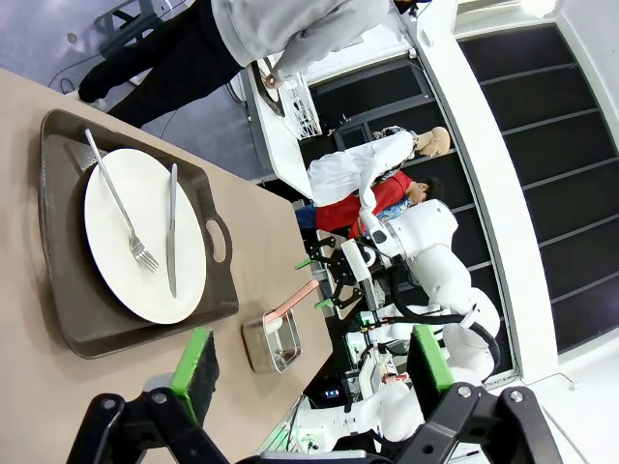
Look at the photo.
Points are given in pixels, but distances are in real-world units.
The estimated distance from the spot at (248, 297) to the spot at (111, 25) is 6 ft.
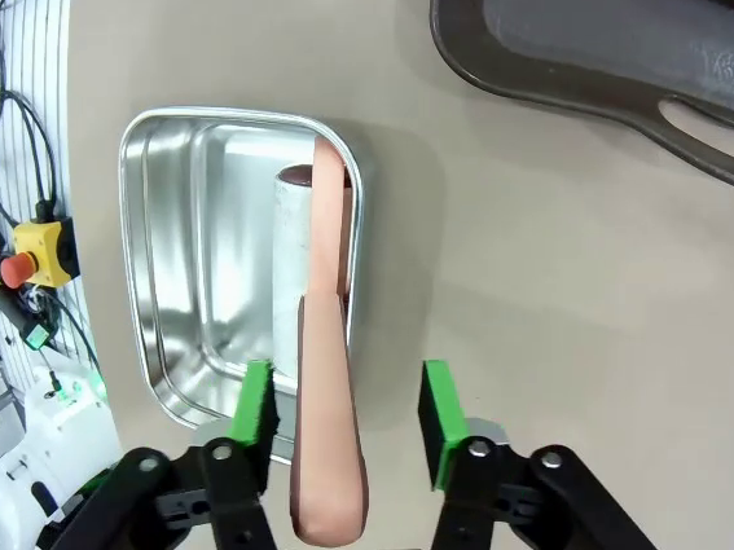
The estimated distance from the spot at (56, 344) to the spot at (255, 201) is 2 ft.
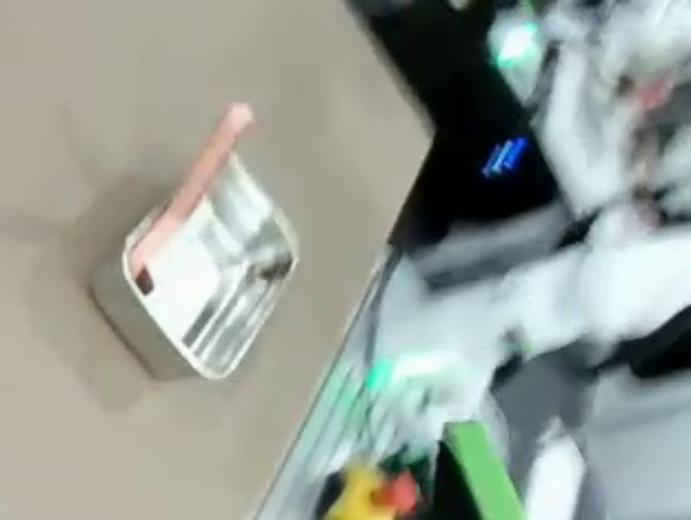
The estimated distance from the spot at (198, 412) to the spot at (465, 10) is 5 ft.
